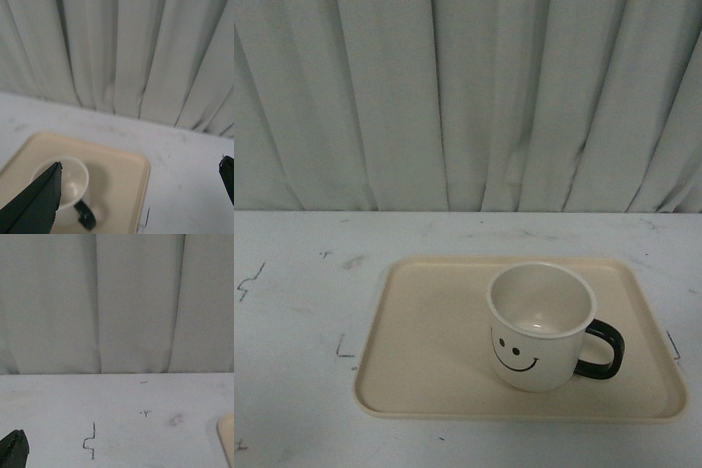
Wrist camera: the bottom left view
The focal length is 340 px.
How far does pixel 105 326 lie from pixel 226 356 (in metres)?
0.214

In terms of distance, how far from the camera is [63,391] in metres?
0.566

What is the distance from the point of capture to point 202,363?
1.918ft

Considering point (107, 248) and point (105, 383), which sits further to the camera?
point (105, 383)

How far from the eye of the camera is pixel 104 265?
47.1 cm

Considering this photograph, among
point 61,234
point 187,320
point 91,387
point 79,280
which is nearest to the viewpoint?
point 61,234

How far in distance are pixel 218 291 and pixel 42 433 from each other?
32.5 centimetres

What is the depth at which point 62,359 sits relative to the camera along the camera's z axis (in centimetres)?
57.9

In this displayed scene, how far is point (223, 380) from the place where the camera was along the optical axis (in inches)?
23.15

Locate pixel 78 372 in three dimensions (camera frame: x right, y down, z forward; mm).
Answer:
(-67, 38, 599)

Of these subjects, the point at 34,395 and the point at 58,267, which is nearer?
the point at 58,267

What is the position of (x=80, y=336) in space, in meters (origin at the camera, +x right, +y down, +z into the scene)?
(-0.059, -0.022, 0.549)

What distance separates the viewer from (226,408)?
1.701 ft

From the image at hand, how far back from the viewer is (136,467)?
418mm

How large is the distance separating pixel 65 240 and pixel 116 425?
10.52 inches

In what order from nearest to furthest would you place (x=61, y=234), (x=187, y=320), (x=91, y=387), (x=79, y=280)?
(x=61, y=234)
(x=79, y=280)
(x=187, y=320)
(x=91, y=387)

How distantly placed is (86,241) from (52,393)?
24.8 cm

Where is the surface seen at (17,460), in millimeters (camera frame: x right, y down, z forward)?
(-27, 30, 92)

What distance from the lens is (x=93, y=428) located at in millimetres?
483

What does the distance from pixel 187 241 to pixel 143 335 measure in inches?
6.31

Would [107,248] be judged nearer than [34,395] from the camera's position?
Yes

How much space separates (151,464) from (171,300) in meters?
0.237

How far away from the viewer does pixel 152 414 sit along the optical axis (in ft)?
1.663
